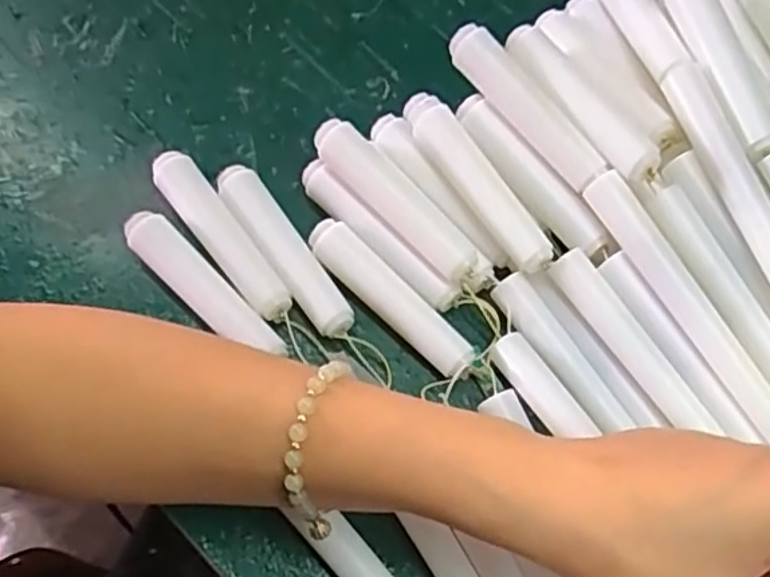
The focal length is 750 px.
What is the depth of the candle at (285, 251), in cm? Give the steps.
Edges: (227, 168), (344, 336)
Physical size ≈ 9.0 cm
Size in pixels = sqrt((344 - 227)^2 + (336 - 168)^2) = 205 px
Depth = focal length * physical size / size in pixels = 750 * 9.0 / 205 = 32.9 cm
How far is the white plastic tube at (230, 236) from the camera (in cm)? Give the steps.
Edges: (158, 155), (281, 318)
Physical size ≈ 9.0 cm
Size in pixels = sqrt((281 - 158)^2 + (318 - 155)^2) = 204 px
Depth = focal length * physical size / size in pixels = 750 * 9.0 / 204 = 33.1 cm
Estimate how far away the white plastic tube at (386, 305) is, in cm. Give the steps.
Edges: (315, 226), (466, 369)
Physical size ≈ 9.1 cm
Size in pixels = sqrt((466 - 315)^2 + (369 - 226)^2) = 208 px
Depth = focal length * physical size / size in pixels = 750 * 9.1 / 208 = 32.8 cm
